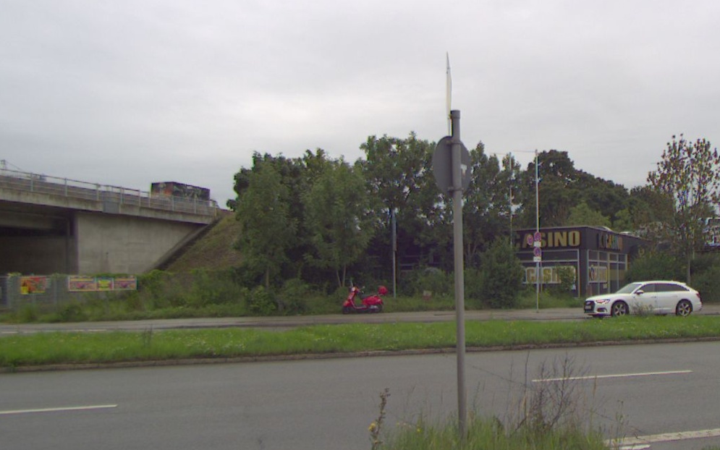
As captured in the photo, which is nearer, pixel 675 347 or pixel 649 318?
pixel 675 347

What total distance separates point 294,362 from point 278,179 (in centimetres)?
2049

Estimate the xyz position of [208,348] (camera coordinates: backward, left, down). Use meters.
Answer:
(-13.47, 2.75, 2.21)

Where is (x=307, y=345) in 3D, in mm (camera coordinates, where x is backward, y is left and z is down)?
(-13863, 974, 2240)

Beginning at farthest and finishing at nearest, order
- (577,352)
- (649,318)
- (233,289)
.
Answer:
(233,289) > (649,318) > (577,352)

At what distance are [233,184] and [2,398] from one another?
94.4 ft

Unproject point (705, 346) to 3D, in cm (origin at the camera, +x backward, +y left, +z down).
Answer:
(-1315, -678, 228)

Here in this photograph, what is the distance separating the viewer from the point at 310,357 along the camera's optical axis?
1329 centimetres

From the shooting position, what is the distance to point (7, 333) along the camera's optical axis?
15688mm

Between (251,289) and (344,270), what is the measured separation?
34.5 feet

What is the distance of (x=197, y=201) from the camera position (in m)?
60.5

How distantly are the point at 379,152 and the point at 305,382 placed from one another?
31.8m

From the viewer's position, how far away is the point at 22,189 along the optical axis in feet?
152

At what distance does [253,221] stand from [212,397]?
23.6 meters

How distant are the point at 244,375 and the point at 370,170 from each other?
3114 cm

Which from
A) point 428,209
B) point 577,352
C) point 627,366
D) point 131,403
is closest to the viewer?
point 131,403

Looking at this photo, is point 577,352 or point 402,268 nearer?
point 577,352

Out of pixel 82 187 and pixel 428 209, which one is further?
pixel 82 187

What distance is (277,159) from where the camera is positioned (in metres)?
39.2

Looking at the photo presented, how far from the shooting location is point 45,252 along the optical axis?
5179cm

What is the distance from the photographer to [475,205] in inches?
1575

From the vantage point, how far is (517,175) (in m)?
39.5

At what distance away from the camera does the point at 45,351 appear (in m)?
13.0
